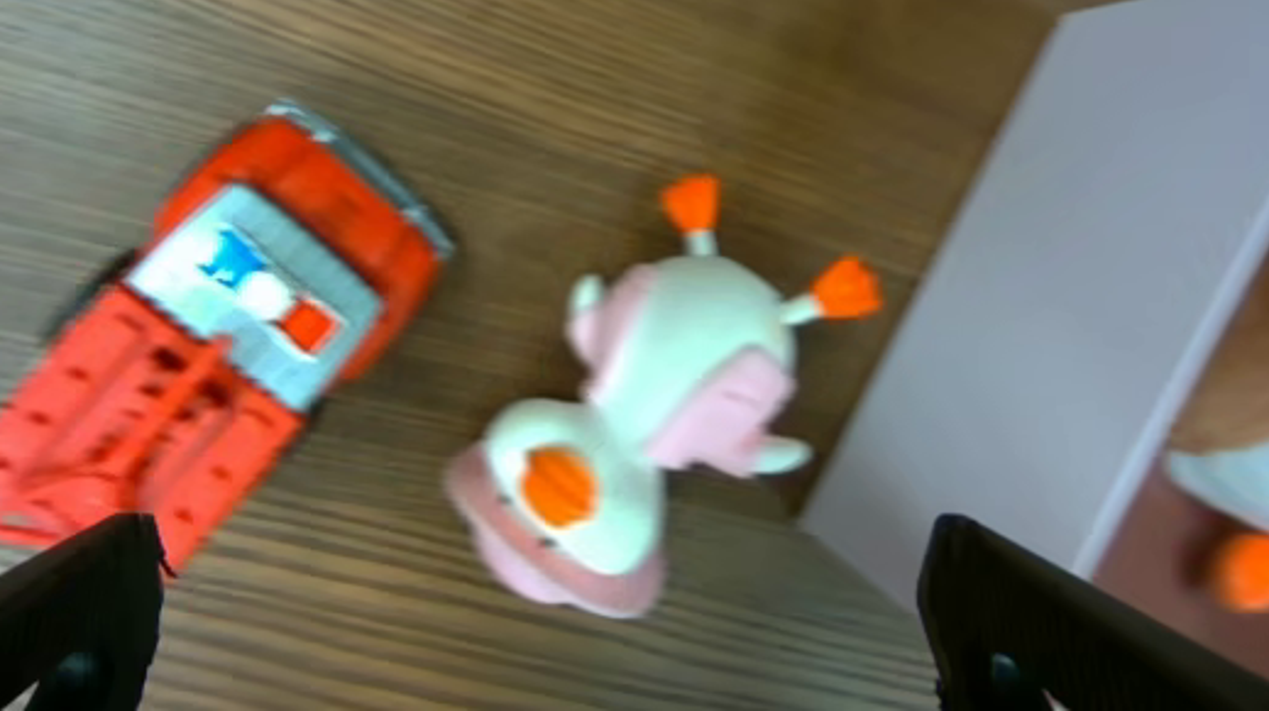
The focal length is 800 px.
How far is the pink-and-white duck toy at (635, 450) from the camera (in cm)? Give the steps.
Physical size ≈ 9.9 cm
Endpoints: (533, 597), (757, 278)
Size in pixels = √((757 - 533)² + (597 - 278)²) = 390 px
Depth = focal length · physical size / size in pixels = 800 · 9.9 / 390 = 20.3 cm
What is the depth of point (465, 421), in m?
0.23
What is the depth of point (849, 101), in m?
0.25
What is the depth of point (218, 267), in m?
0.15
